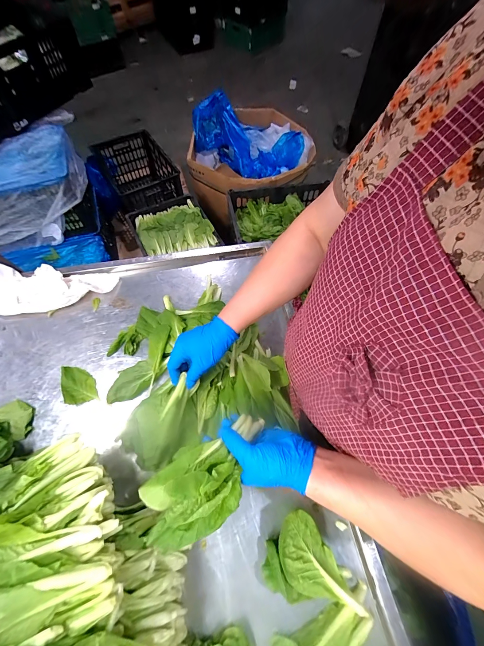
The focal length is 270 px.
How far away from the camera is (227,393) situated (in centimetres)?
49.3

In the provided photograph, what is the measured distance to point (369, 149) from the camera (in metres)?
0.273

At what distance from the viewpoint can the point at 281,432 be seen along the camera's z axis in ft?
1.275

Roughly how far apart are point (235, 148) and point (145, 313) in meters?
1.136

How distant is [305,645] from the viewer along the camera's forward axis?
0.382 meters

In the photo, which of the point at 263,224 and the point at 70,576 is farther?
the point at 263,224

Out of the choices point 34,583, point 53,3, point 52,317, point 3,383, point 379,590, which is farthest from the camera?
point 53,3

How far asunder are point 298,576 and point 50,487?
0.373 meters

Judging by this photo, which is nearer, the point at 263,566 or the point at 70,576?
the point at 70,576

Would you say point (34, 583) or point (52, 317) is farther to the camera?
point (52, 317)

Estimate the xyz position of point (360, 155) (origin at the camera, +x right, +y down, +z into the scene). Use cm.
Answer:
(12.4, -17.5, 28.5)

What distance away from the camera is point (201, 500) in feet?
1.123

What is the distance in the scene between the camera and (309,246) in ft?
1.337

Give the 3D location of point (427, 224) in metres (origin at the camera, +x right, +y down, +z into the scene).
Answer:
(0.135, -0.072, 0.197)

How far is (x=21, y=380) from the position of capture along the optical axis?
53.4cm

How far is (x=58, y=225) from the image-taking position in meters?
1.041

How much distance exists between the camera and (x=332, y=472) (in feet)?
1.076

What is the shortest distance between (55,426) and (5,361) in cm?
17.9

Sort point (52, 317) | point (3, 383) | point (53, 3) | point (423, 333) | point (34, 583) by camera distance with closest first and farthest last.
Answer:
point (423, 333) → point (34, 583) → point (3, 383) → point (52, 317) → point (53, 3)

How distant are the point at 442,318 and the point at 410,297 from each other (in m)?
0.026

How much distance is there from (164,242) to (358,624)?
1.184 metres

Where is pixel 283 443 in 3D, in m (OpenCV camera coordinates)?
(0.056, 0.161, 0.365)

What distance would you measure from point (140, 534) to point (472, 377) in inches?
18.39
